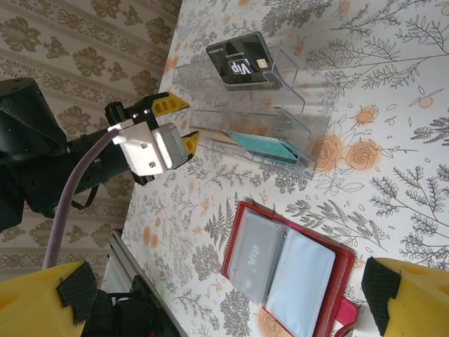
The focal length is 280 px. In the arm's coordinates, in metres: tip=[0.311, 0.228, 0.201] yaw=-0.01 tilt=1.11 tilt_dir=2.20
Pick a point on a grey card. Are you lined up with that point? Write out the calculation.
Grey card: at (256, 260)
Going straight down, the gripper lands at: (419, 267)
Gap right in the image: about -0.160 m
Gap up in the image: about 0.012 m
Image right, in the arm's axes = (cos(yaw), sin(yaw)) = (cos(-0.01), sin(-0.01)) = (1.000, -0.010)
Image up, in the arm's axes = (-sin(yaw), cos(yaw)) = (0.010, 1.000)
Move = gap right * image right + gap up * image up = -0.160 * (1.000, -0.010) + 0.012 * (0.010, 1.000) = (-0.160, 0.014) m
Target = tip + move = (0.311, 0.228) + (-0.160, 0.014) = (0.151, 0.242) m
Distance to move = sqrt((-0.160)^2 + 0.014^2) = 0.161 m
Lined up (within 0.02 m)? 0.161 >= 0.02, so no
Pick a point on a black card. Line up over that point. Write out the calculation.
Black card: at (242, 60)
Going straight down, the gripper lands at: (419, 267)
Gap right in the image: about -0.075 m
Gap up in the image: about 0.191 m
Image right, in the arm's axes = (cos(yaw), sin(yaw)) = (cos(-0.01), sin(-0.01)) = (1.000, -0.010)
Image up, in the arm's axes = (-sin(yaw), cos(yaw)) = (0.010, 1.000)
Move = gap right * image right + gap up * image up = -0.075 * (1.000, -0.010) + 0.191 * (0.010, 1.000) = (-0.073, 0.192) m
Target = tip + move = (0.311, 0.228) + (-0.073, 0.192) = (0.238, 0.420) m
Distance to move = sqrt((-0.073)^2 + 0.192^2) = 0.205 m
Already lined up (within 0.02 m)? 0.205 >= 0.02, so no
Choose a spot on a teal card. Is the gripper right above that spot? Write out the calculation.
Teal card: at (263, 145)
Going straight down, the gripper lands at: (419, 267)
Gap right in the image: about -0.108 m
Gap up in the image: about 0.130 m
Image right, in the arm's axes = (cos(yaw), sin(yaw)) = (cos(-0.01), sin(-0.01)) = (1.000, -0.010)
Image up, in the arm's axes = (-sin(yaw), cos(yaw)) = (0.010, 1.000)
Move = gap right * image right + gap up * image up = -0.108 * (1.000, -0.010) + 0.130 * (0.010, 1.000) = (-0.107, 0.131) m
Target = tip + move = (0.311, 0.228) + (-0.107, 0.131) = (0.204, 0.359) m
Distance to move = sqrt((-0.107)^2 + 0.131^2) = 0.169 m
Lined up (within 0.02 m)? 0.169 >= 0.02, so no
